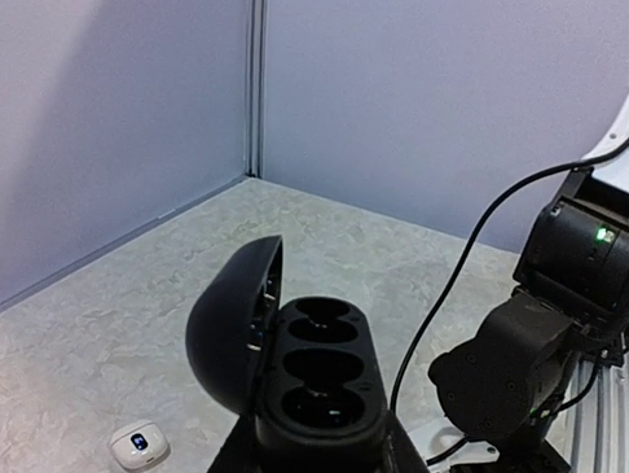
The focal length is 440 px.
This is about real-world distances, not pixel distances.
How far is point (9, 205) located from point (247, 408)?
0.611 metres

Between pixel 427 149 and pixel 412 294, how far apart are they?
32.5cm

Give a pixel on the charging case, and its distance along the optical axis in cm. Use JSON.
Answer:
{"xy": [313, 397], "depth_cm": 7.8}

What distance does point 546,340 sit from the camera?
19.5 centimetres

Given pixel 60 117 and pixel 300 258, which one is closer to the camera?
pixel 60 117

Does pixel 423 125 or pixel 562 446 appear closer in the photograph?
pixel 562 446

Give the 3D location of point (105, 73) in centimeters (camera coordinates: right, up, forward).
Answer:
(-32.8, 24.9, 60.1)

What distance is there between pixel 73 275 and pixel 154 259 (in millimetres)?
135

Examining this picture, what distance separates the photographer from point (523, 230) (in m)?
0.788

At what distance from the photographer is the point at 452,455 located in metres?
0.273

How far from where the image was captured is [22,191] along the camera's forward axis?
53.7cm

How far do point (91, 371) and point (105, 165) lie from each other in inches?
13.86

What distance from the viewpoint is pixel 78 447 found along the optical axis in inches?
14.43

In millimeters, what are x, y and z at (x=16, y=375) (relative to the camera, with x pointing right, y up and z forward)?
(-355, -173, 428)

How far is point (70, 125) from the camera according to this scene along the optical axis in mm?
577

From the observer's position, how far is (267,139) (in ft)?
3.303

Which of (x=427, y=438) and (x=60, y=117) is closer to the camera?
(x=427, y=438)

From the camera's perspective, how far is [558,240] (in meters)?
0.238
